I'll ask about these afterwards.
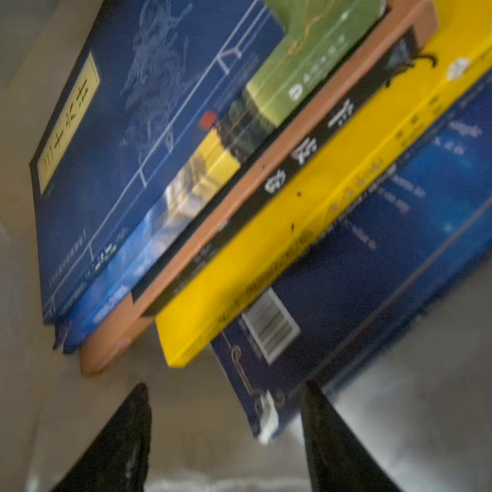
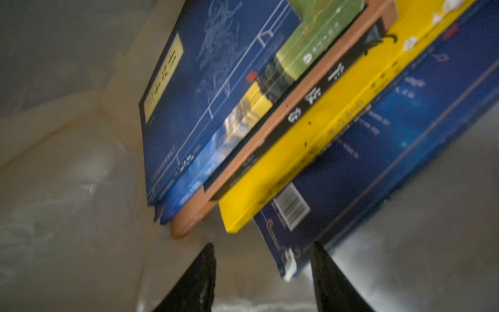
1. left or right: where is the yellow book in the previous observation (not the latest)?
Right
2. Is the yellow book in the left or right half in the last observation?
Right
